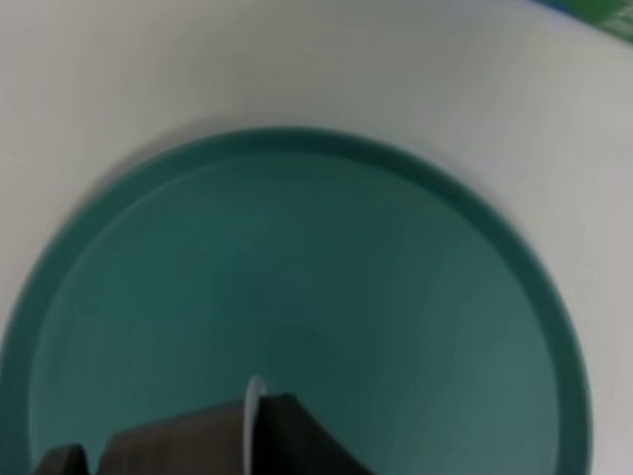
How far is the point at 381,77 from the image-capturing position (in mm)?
242

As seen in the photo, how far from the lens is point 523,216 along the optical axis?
0.228 m

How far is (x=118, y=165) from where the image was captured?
24.6 cm

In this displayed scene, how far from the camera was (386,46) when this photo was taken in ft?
0.800

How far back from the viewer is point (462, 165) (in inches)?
9.11

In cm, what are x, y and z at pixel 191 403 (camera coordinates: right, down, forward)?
(-4.5, 6.0, 23.2)

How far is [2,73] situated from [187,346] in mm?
132

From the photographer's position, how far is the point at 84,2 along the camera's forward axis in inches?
9.93

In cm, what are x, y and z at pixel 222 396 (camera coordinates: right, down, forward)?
(-3.4, 5.8, 23.3)

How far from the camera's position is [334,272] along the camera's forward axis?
0.232 metres

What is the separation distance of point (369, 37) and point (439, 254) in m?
0.087

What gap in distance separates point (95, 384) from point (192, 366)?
0.036m

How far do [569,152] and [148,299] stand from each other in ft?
0.529

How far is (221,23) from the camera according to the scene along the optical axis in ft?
0.824

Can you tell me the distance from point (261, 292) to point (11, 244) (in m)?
0.099

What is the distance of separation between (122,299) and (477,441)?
0.136 m

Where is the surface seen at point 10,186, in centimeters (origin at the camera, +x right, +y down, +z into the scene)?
(-11.9, -2.0, 24.9)

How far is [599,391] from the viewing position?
22.1 cm
